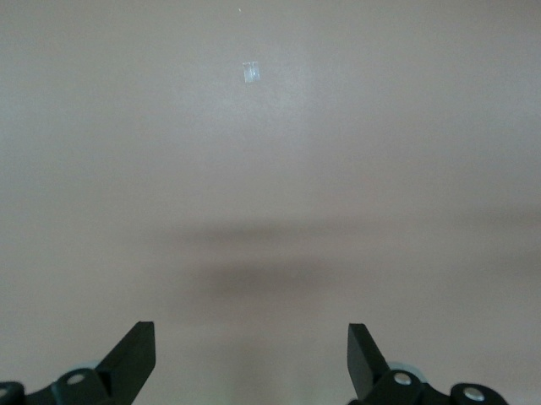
### If I'm looking through this camera, how far away is the point at (413, 376)? Reply in plain English.
The depth is 0.105 m.

### Looking at this photo, what's the depth of the point at (56, 55)? Reply in plain English.
It's about 0.500 m away.

### Report the depth value at the point at (168, 180). Reply in plain English.
Looks like 0.536 m.

